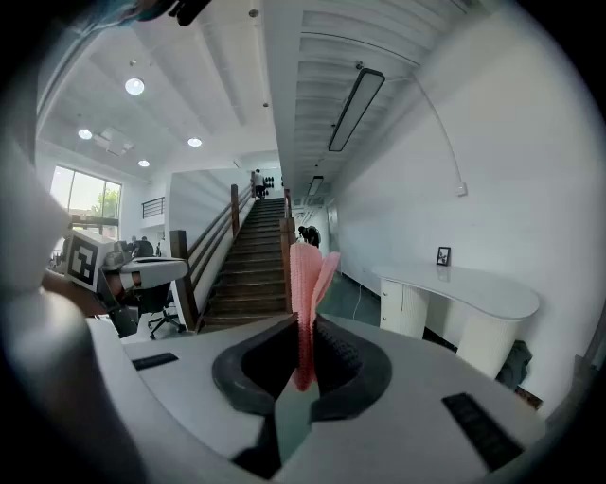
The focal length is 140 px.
Say which is more distant from the camera: pixel (249, 238) or pixel (214, 207).
Answer: pixel (249, 238)
Pixel (335, 204) and pixel (341, 272): distance? In feet, please.
Answer: 6 feet
Pixel (366, 249) to pixel (253, 281), how far? In feet, please.
Answer: 7 feet
I need the actual distance from pixel (214, 207) to pixel (249, 238), not the on-screen one. In feet, please.
Answer: 4 feet
Can you tell how far pixel (328, 208) is from the camera? In feet, please.
Answer: 15 feet
Let me know whether pixel (366, 249) is farther from the camera than 4 feet. Yes or no?
Answer: yes
Is pixel (253, 281) or pixel (335, 204) the nearer one?
Answer: pixel (253, 281)
Camera distance of pixel (341, 272)? In feet, please.
Answer: 12 feet
